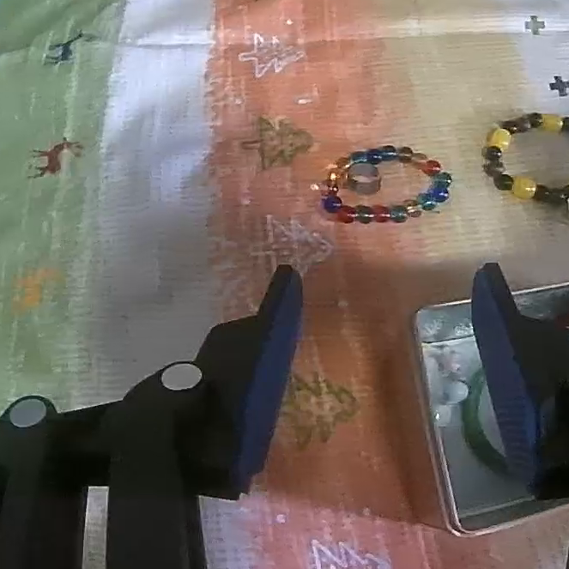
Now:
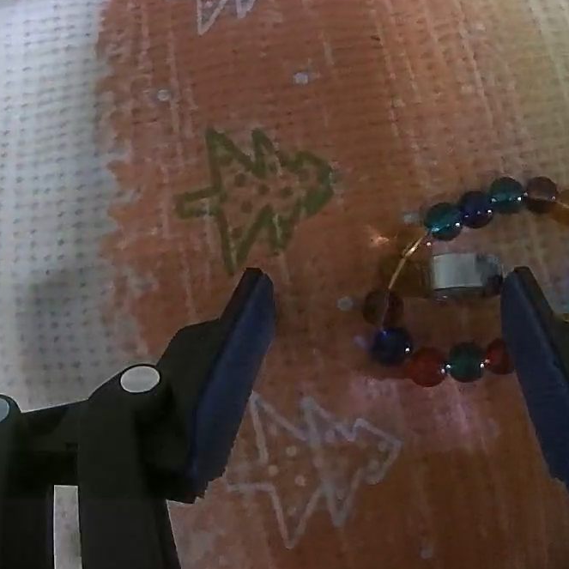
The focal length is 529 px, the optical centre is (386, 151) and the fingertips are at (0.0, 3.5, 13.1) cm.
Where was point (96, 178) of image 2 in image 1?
[202, 131]
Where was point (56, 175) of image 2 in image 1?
[181, 128]
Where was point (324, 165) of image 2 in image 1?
[310, 135]
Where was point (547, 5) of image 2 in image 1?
[420, 77]
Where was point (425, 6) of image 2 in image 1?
[360, 76]
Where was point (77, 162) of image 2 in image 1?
[193, 123]
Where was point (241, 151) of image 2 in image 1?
[273, 125]
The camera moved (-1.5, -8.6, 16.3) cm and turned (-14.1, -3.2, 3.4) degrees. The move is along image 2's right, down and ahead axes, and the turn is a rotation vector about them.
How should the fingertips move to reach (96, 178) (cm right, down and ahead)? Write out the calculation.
In image 1: (202, 131)
Lens distortion: noticeable, but triangulation still works here
Without the rotation = (202, 131) rotated by (14.1, 3.2, -3.4) degrees = (224, 9)
Parallax in y = 9 − 178 = -169 px
Pixels from centre = 9 − 151 = -142 px
Depth = (focal length × move down − pixels from centre × move ahead) / parallax = (529 × (-8.6) − (-142) × 16.3) / (-169) = (-4549.4 − (-2314.6)) / (-169) = -2234.8 / (-169) = 13.2 cm
Right of the camera ≈ -8.1 cm
Down from the camera ≈ 0.7 cm
Offset = (right, down, depth) − fingertips = (-8.1, 0.7, 13.2) − (0.0, 3.5, 13.1) = (-8.1, -2.8, 0.1) cm
Would the fingertips close on that exact spot? no
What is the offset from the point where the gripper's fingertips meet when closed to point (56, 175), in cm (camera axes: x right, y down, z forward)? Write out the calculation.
In image 1: (181, 128)
Lens distortion: noticeable, but triangulation still works here
Without the rotation = (181, 128) rotated by (14.1, 3.2, -3.4) degrees = (202, 7)
Parallax in y = 7 − 175 = -168 px
Pixels from centre = 7 − 151 = -144 px
Depth = (focal length × move down − pixels from centre × move ahead) / parallax = (529 × (-8.6) − (-144) × 16.3) / (-168) = (-4549.4 − (-2347.2)) / (-168) = -2202.2 / (-168) = 13.1 cm
Right of the camera ≈ -9.5 cm
Down from the camera ≈ 0.7 cm
Offset = (right, down, depth) − fingertips = (-9.5, 0.7, 13.1) − (0.0, 3.5, 13.1) = (-9.5, -2.8, 0.0) cm
Would the fingertips close on that exact spot? no
